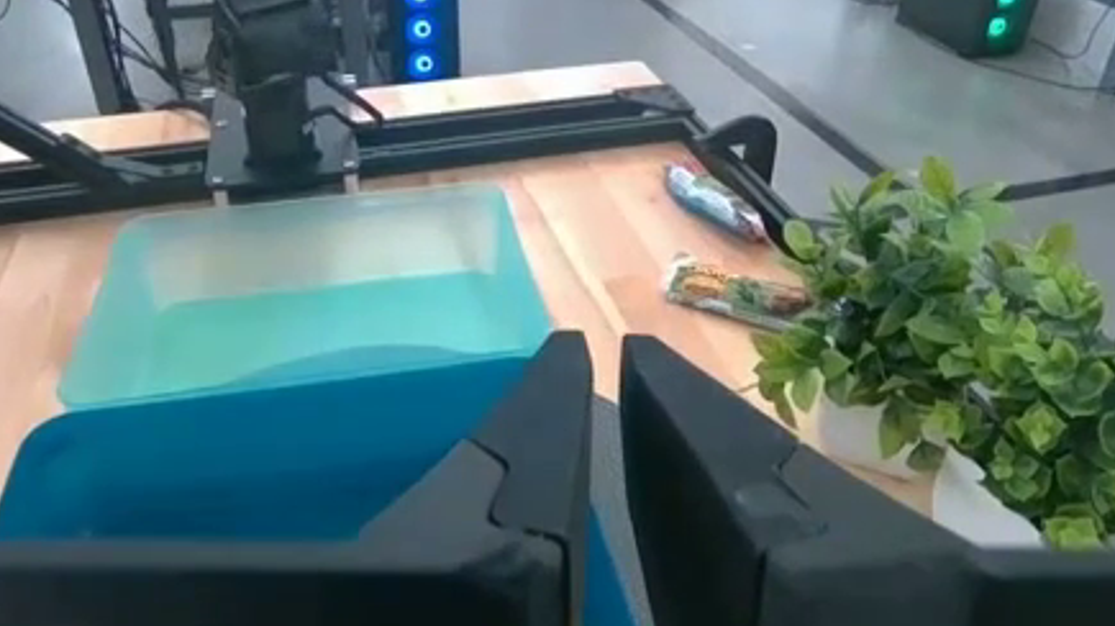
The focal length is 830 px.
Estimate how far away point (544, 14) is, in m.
3.652
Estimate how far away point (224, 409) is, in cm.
41.2
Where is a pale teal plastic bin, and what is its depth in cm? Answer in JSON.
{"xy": [337, 286], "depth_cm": 59.8}
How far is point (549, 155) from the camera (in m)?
0.763
